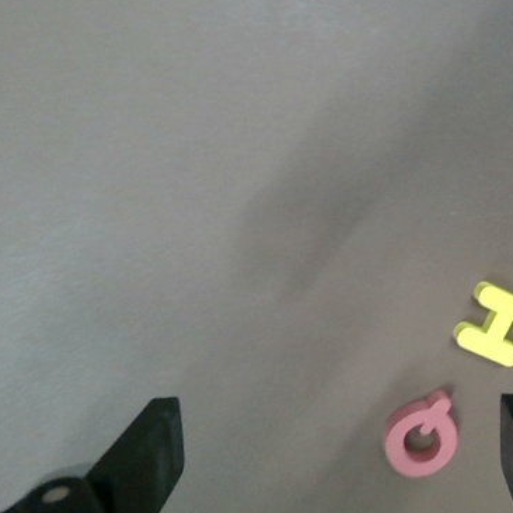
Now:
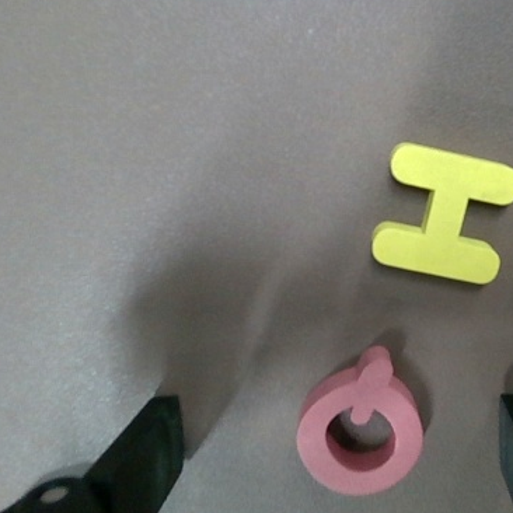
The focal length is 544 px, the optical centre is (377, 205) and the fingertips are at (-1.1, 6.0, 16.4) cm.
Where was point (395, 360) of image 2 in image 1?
[451, 400]
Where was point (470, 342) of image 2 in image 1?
[492, 396]
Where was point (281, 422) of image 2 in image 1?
[373, 428]
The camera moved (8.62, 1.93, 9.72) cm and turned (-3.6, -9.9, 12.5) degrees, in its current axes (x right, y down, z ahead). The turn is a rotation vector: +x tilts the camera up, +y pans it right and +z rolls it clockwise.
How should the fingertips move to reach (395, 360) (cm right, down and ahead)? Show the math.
Same point in image 1: (451, 400)
Lens distortion: small
With the camera's turn undone = (451, 400) rotated by (3.6, 9.9, -12.5) degrees = (585, 339)
Shift in x = 585 - 395 = 190 px
Pixels from centre = 585 - 377 = 208 px
Depth = (focal length * move right - pixels from centre * move ahead) / shift = (544 * 8.62 - 208 * 9.72) / 190 = (4689.28 - 2021.76) / 190 = 2667.52 / 190 = 14.0 cm
Right of the camera = (x - centre x) * depth / focal length = (395 - 377) * 14.0 / 544 = 0.5 cm
Down from the camera = (y - centre y) * depth / focal length = (360 - 205) * 14.0 / 544 = 4.0 cm
Offset = (right, down, depth) - fingertips = (0.5, 4.0, 14.0) - (-1.1, 6.0, 16.4) = (1.6, -2.0, -2.4) cm
Is that point where the fingertips would close? no
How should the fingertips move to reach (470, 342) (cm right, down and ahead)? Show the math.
Same point in image 1: (492, 396)
Lens distortion: small
With the camera's turn undone = (492, 396) rotated by (3.6, 9.9, -12.5) degrees = (629, 328)
Shift in x = 629 - 470 = 159 px
Pixels from centre = 629 - 377 = 252 px
Depth = (focal length * move right - pixels from centre * move ahead) / shift = (544 * 8.62 - 252 * 9.72) / 159 = (4689.28 - 2449.44) / 159 = 2239.84 / 159 = 14.1 cm
Right of the camera = (x - centre x) * depth / focal length = (470 - 377) * 14.1 / 544 = 2.4 cm
Down from the camera = (y - centre y) * depth / focal length = (342 - 205) * 14.1 / 544 = 3.6 cm
Offset = (right, down, depth) - fingertips = (2.4, 3.6, 14.1) - (-1.1, 6.0, 16.4) = (3.5, -2.4, -2.3) cm
Is that point where the fingertips would close? no
